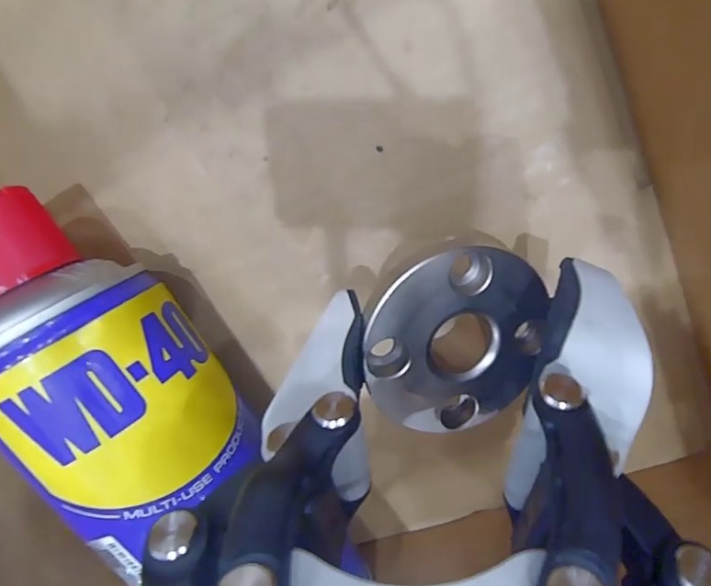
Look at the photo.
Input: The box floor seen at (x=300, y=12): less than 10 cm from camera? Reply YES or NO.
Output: NO.
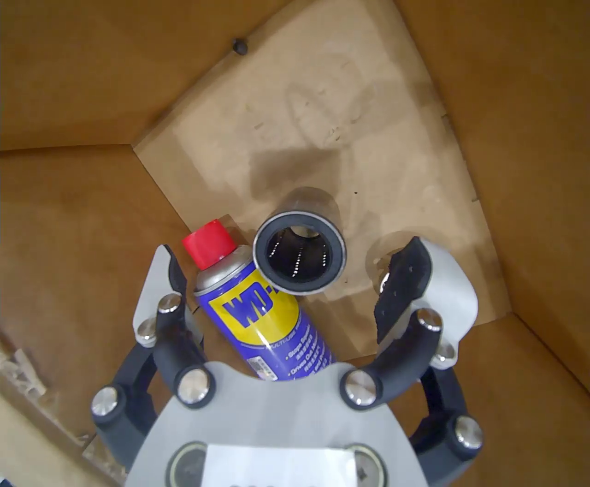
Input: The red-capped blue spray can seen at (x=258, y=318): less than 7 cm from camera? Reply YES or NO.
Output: NO.
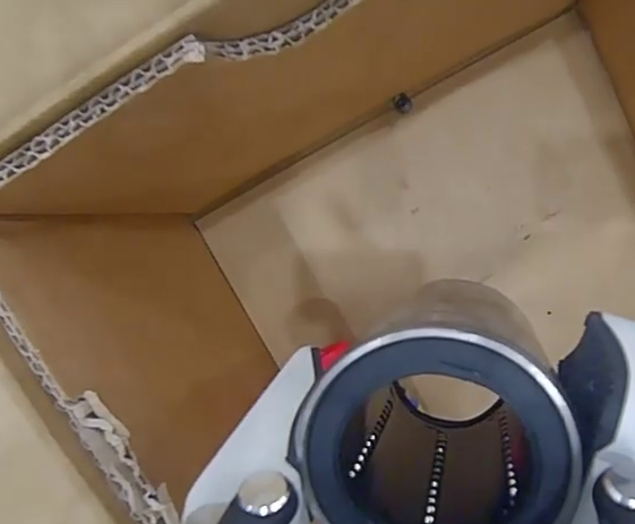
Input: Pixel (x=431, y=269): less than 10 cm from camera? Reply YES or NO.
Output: NO.
